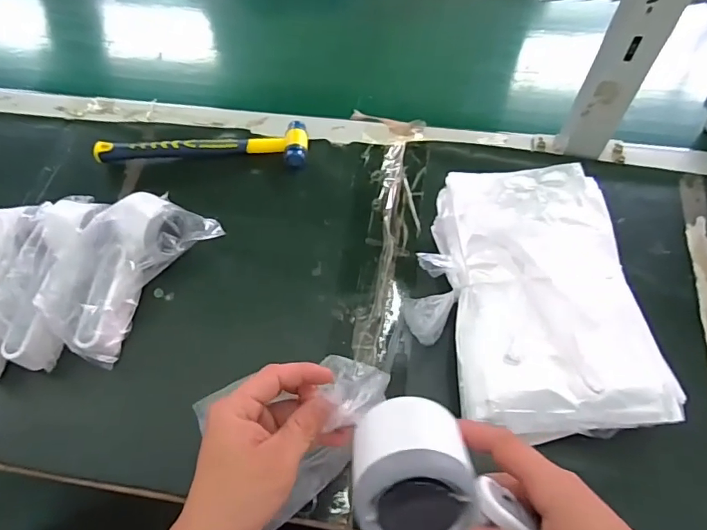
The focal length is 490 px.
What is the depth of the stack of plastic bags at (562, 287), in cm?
43.5
